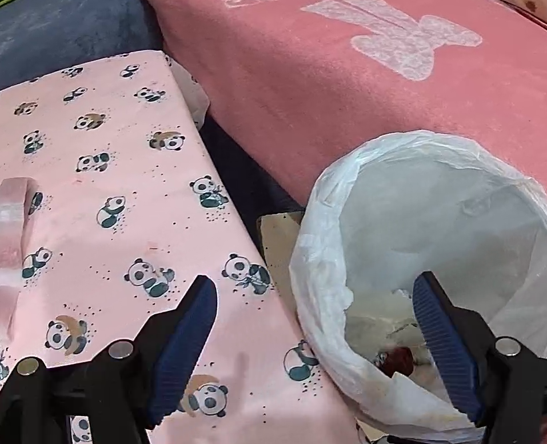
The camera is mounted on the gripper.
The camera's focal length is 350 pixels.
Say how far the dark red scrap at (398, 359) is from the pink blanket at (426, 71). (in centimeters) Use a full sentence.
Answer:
distance from the dark red scrap at (398, 359) to the pink blanket at (426, 71) is roughly 33.7 centimeters
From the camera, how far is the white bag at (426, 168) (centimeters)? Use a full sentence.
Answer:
The z-distance from the camera to the white bag at (426, 168) is 31.6 centimeters.
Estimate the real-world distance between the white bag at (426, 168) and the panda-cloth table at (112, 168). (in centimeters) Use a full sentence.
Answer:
The distance of the white bag at (426, 168) from the panda-cloth table at (112, 168) is about 29.9 centimeters.
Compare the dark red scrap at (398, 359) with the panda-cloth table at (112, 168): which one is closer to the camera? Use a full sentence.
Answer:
Measured from the camera, the closer of the dark red scrap at (398, 359) and the panda-cloth table at (112, 168) is the panda-cloth table.
